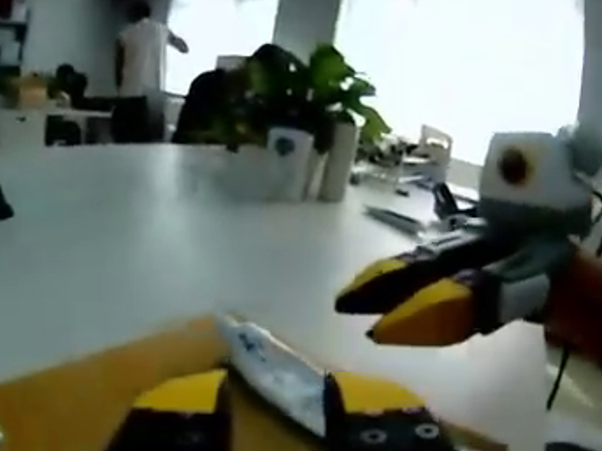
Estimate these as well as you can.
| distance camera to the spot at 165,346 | 20.4 centimetres |
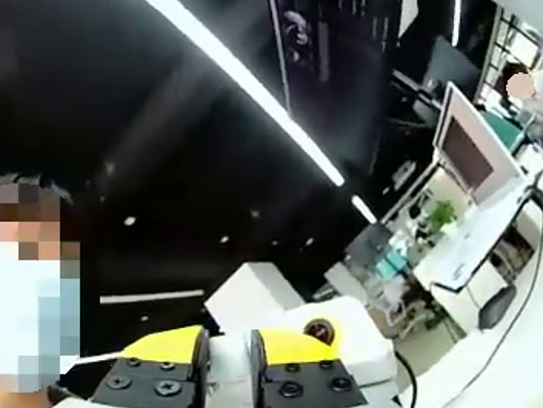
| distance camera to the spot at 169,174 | 318.0 centimetres |
